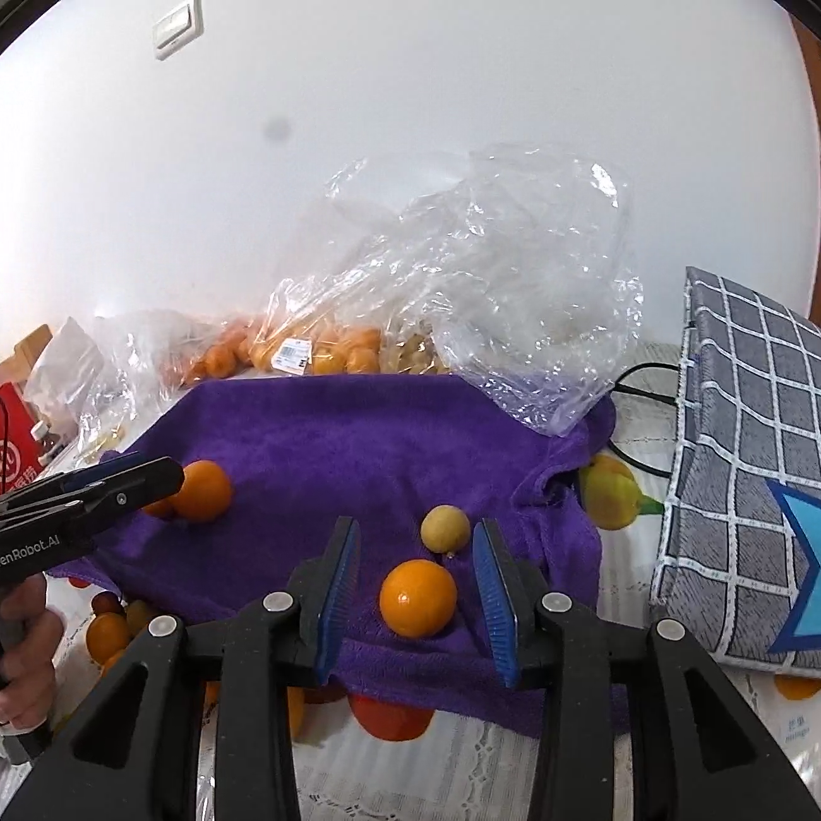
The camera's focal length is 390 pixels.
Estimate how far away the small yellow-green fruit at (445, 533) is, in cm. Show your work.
Physical size ~ 2.4 cm
Endpoints: (445, 504), (445, 553)
Apparent size = 553 - 504 = 49 px
Depth = focal length * physical size / apparent size = 390 * 2.4 / 49 = 19.1 cm
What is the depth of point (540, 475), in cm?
17.9
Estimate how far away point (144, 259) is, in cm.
48.2
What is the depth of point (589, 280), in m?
0.216
